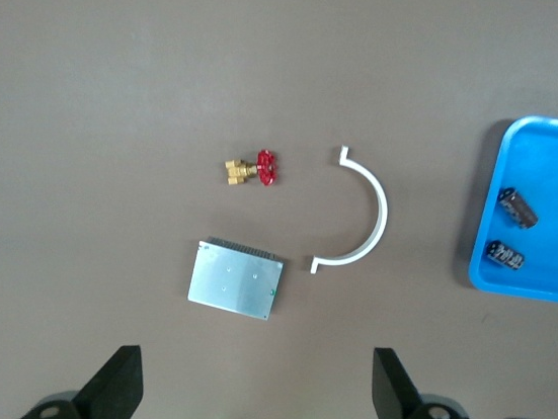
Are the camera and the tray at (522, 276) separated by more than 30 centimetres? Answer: yes
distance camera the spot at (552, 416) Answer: 66.1 centimetres
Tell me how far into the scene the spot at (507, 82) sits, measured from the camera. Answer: 56.3 centimetres
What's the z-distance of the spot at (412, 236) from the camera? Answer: 61.2 centimetres
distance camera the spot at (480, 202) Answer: 59.8 centimetres
